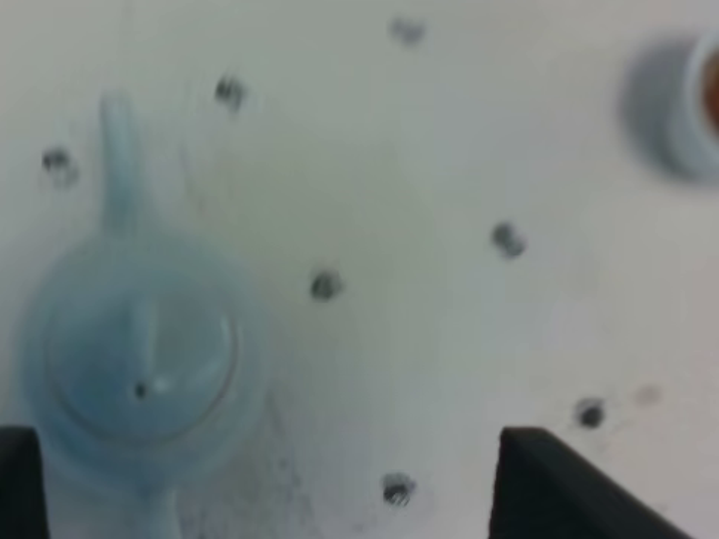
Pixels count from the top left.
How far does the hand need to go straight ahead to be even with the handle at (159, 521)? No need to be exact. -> 126 millimetres along the approach axis.
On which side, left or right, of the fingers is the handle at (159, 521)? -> The answer is left.
